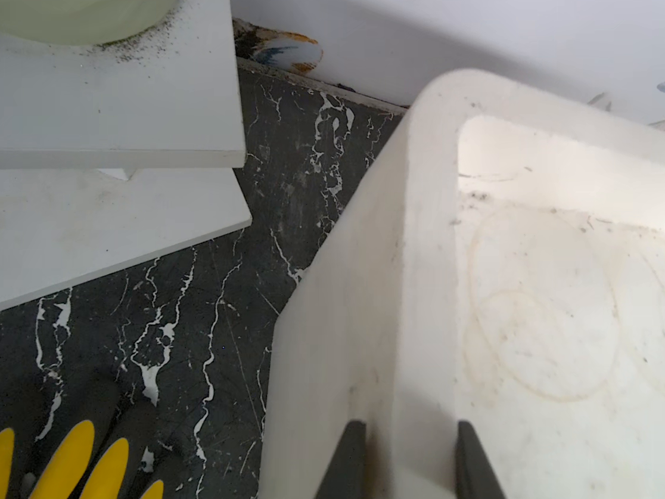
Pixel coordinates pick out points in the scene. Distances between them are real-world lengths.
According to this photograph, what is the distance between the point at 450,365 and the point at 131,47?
0.204 m

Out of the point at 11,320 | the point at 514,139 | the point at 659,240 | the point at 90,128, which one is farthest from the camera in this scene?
the point at 11,320

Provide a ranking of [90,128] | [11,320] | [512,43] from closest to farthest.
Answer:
[90,128] < [11,320] < [512,43]

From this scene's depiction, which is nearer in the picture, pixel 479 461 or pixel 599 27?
pixel 479 461

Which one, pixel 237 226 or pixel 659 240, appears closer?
pixel 659 240

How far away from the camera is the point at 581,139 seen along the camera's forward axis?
0.101 meters

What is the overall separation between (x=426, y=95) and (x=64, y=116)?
0.160 m

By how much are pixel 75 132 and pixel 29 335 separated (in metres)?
0.176

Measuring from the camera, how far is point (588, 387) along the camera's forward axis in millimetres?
115

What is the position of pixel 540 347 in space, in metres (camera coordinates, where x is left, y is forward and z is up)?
(-0.065, 0.116, -0.028)

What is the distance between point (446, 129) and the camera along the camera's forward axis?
0.314 ft

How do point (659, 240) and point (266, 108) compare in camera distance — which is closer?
point (659, 240)

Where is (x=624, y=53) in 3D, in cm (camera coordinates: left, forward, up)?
(-29.7, 34.6, 18.7)

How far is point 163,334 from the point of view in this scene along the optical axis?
0.322m

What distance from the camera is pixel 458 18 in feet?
1.120

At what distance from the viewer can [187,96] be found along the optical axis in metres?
0.203

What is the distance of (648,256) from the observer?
0.136 meters

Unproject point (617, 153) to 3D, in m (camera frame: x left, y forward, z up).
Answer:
(-0.084, 0.102, 0.026)

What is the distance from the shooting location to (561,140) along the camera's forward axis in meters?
0.101

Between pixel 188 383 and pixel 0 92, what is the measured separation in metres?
0.199

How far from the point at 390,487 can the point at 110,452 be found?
10.00 inches

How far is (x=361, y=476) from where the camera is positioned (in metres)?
0.072

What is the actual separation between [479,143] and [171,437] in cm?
28.4
